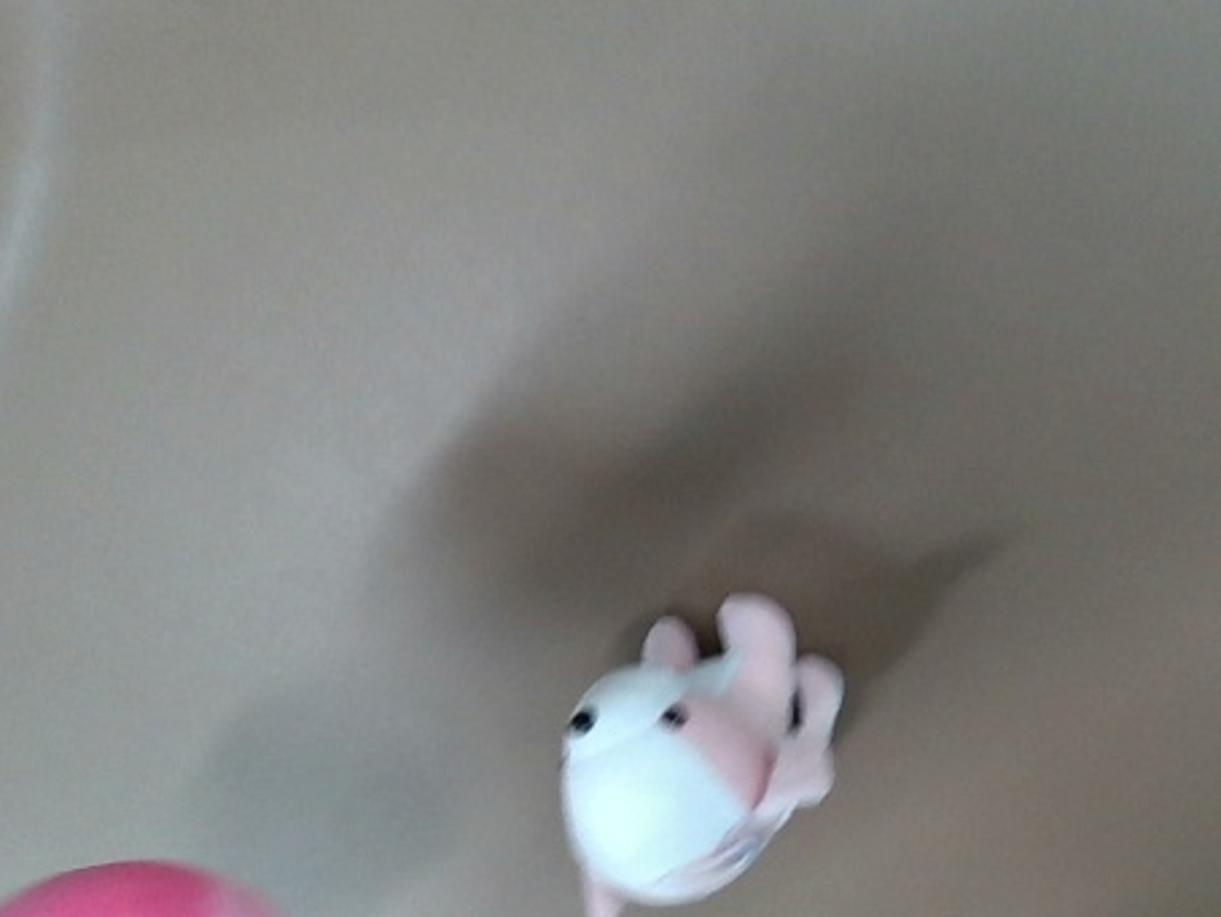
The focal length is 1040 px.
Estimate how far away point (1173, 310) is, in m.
0.45
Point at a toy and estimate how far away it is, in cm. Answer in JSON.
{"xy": [689, 754], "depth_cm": 47.3}
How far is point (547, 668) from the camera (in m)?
0.64
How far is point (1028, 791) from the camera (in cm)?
62.8
